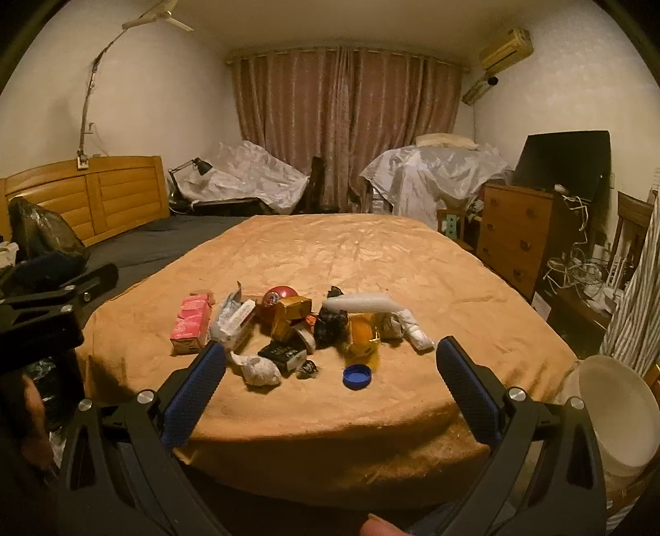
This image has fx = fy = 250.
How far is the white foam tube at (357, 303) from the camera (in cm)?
42.8
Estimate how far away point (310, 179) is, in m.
2.444
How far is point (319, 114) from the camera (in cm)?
240.9
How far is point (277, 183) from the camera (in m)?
2.346
